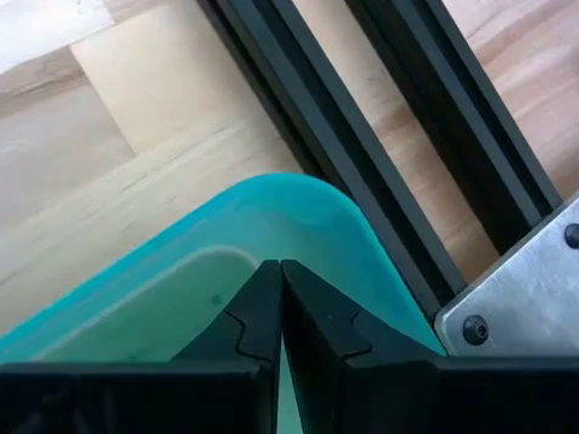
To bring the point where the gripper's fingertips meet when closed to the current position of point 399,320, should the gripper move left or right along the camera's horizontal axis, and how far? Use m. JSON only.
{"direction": "right", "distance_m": 0.035}

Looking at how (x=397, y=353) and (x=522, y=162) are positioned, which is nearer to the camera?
(x=397, y=353)

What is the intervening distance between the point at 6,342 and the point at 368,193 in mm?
121

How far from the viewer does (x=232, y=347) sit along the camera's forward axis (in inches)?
2.41

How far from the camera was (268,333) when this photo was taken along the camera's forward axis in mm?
67

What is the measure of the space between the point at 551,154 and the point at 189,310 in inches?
6.39

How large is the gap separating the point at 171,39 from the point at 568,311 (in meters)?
0.170

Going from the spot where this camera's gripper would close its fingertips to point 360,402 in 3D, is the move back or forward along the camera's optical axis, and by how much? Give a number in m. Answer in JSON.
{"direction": "back", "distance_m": 0.052}

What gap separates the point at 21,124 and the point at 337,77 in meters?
0.104

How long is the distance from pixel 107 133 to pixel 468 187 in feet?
0.448

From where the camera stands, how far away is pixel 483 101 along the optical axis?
15.4 centimetres

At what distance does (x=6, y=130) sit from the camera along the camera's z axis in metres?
0.115

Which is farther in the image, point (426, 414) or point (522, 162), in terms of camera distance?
point (522, 162)

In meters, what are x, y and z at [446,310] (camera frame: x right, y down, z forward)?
(0.051, 0.030, 0.133)

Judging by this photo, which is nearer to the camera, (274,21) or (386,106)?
(274,21)

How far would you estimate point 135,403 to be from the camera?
0.113 ft

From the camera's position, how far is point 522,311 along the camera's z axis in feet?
0.462

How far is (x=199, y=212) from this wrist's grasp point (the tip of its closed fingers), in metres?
0.040

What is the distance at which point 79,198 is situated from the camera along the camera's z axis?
0.120 meters

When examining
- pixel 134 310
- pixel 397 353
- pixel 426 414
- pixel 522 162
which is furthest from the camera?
pixel 522 162

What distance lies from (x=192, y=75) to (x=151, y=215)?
52mm

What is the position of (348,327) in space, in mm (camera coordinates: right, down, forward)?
(10, 20, 71)

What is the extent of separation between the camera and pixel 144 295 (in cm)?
12.1

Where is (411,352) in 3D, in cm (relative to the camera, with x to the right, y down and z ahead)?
(1.9, 2.1, 6.4)

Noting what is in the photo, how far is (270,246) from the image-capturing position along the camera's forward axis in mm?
134

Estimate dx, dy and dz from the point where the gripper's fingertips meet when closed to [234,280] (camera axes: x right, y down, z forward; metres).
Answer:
(-0.018, 0.003, 0.020)

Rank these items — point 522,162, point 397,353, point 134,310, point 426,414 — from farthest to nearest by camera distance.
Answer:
point 522,162
point 134,310
point 397,353
point 426,414
